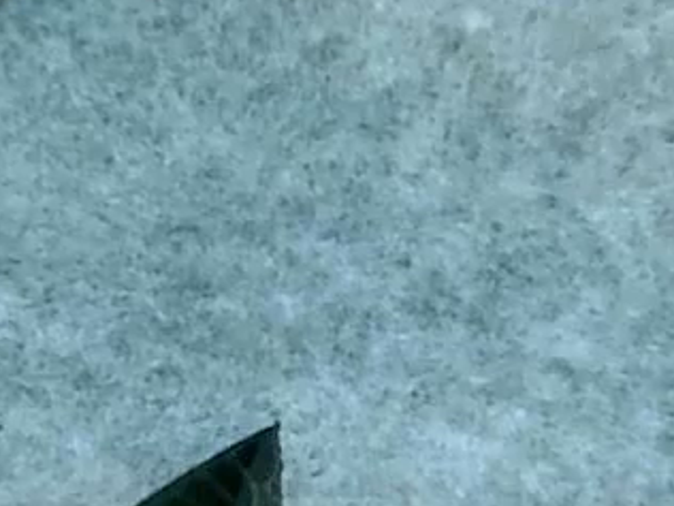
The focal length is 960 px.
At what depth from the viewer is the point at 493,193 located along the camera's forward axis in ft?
0.384

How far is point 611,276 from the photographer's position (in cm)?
11.9

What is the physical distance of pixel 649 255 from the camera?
118 millimetres

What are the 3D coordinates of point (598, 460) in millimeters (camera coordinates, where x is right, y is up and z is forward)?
(34, -27, 123)

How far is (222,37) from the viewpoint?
11.4 cm

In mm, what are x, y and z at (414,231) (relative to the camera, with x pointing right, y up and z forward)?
(9, 3, 118)

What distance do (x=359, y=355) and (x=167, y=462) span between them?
1.12 inches

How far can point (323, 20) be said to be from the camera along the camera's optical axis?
0.114m

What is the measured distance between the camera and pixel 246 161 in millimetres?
117

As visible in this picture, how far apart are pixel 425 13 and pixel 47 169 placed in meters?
0.048

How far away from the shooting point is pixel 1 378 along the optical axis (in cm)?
12.1

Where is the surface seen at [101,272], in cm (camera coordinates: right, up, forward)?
(-2.9, -0.2, 11.9)

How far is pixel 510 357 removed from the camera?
0.396 feet

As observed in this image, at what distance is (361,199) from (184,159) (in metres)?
0.022

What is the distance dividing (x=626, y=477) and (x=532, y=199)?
0.126 ft

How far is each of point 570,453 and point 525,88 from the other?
1.83 inches

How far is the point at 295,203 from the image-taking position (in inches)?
4.62
